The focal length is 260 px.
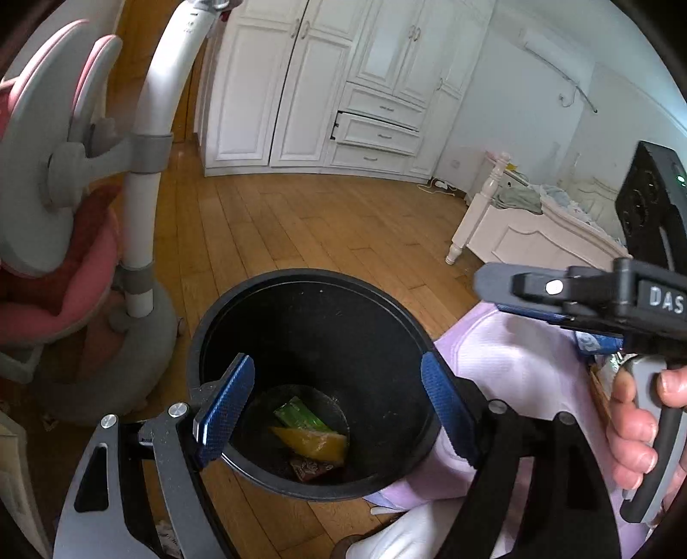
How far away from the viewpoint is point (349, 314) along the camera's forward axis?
1.223ft

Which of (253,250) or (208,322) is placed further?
(253,250)

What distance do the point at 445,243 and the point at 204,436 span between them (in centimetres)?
173.3

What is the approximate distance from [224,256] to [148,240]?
54.2cm

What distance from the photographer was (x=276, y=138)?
1543mm

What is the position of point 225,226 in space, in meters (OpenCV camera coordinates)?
(-0.518, -0.280, 1.128)

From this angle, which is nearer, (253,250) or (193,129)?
(253,250)

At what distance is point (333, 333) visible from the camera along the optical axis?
403mm

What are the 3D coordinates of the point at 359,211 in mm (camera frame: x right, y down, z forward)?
(134, -460, 1568)

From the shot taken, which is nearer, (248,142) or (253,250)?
(253,250)

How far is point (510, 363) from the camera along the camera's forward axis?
0.17m

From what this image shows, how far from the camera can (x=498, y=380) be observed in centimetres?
17.6

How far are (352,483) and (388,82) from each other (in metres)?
2.26

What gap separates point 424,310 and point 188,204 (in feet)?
4.17

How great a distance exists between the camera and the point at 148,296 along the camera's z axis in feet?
1.70

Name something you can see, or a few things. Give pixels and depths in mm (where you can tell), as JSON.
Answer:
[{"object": "trash bin", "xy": [309, 301], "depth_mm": 368}, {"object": "yellow wrapper", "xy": [311, 443]}, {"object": "green packet", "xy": [301, 415], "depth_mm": 434}, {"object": "floor", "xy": [301, 224], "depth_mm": 1295}]

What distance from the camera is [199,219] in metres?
1.13

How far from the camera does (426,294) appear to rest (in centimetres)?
114.0
